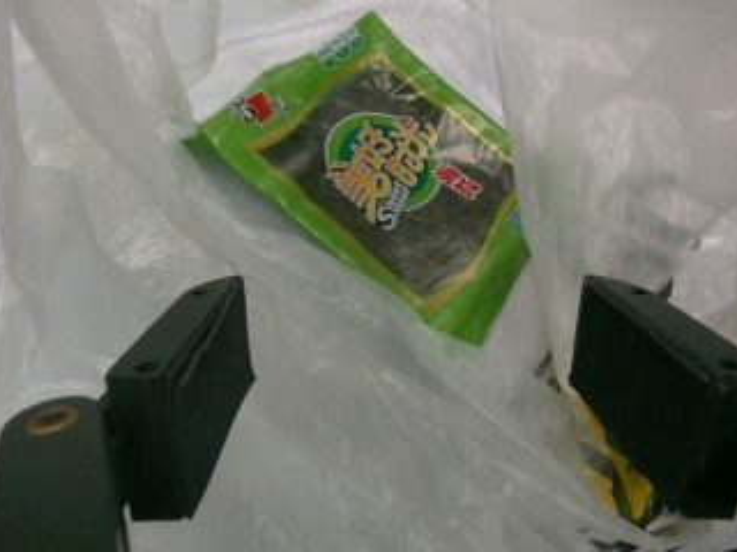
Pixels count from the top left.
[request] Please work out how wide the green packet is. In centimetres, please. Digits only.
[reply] 13.5
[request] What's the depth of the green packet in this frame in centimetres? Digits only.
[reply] 21.0
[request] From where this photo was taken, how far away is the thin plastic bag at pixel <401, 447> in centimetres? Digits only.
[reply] 17.0
